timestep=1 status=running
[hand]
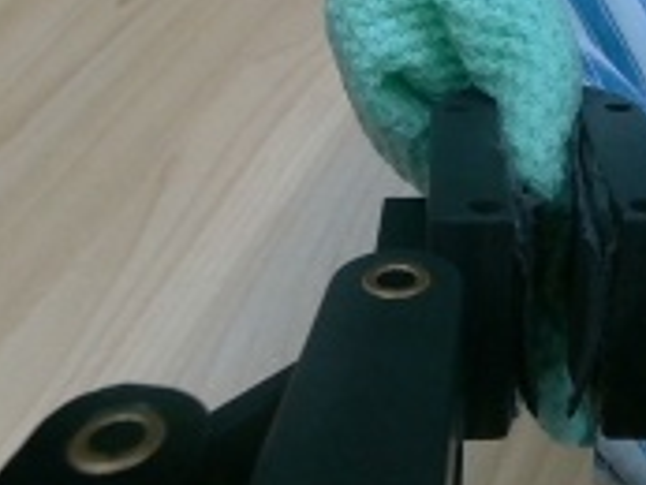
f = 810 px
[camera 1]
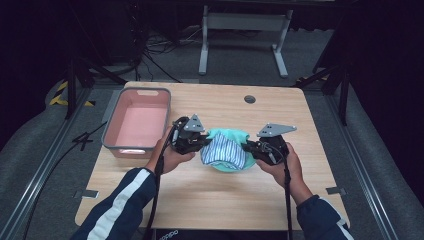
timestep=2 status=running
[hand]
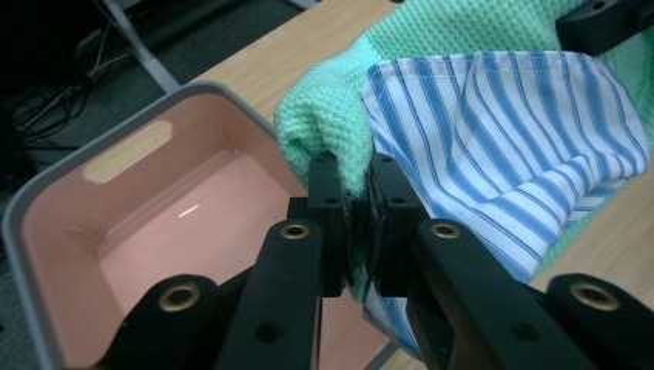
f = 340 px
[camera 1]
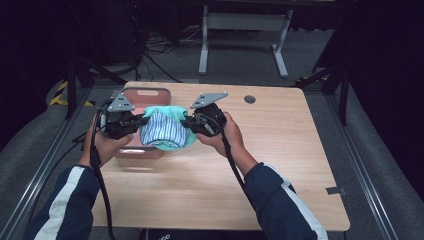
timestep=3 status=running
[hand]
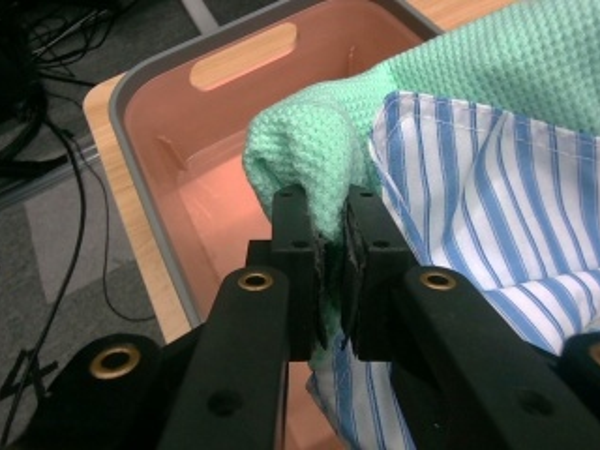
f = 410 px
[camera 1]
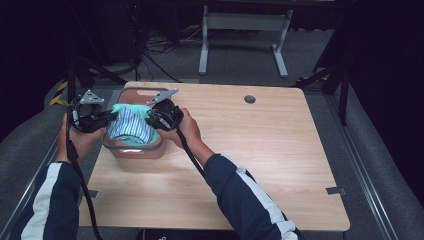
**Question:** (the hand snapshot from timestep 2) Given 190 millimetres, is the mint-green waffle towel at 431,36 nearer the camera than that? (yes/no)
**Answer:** Yes.

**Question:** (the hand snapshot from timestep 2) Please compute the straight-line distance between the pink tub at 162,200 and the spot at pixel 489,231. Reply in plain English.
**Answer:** About 319 millimetres apart.

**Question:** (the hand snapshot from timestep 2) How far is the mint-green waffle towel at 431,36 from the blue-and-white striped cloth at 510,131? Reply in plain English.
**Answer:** Somewhere around 45 millimetres.

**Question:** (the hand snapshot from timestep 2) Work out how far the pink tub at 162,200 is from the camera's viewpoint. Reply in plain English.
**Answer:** It's roughly 337 millimetres from the lens.

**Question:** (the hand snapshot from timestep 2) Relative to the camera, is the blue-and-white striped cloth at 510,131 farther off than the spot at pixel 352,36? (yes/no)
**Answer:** No.

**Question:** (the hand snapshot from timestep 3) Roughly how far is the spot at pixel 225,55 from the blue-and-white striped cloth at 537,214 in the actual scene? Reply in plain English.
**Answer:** Looks like 234 millimetres.

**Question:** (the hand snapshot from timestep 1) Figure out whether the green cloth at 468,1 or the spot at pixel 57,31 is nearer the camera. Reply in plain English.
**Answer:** The green cloth at 468,1, it seems.

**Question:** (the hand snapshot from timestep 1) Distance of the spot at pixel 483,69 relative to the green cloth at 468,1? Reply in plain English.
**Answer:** I get 9 millimetres.

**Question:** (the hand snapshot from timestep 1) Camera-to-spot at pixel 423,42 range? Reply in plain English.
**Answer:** It's roughly 104 millimetres from the lens.

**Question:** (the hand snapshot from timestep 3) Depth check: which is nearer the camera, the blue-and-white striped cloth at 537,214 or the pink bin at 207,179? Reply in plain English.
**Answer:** Going with the blue-and-white striped cloth.

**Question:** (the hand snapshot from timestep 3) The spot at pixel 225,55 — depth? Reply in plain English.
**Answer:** Depth: 282 millimetres.

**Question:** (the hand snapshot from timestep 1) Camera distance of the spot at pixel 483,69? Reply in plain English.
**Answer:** Estimated at 97 millimetres.

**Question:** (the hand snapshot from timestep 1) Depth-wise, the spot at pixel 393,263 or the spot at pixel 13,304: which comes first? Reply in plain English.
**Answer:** The spot at pixel 393,263, by the look of it.

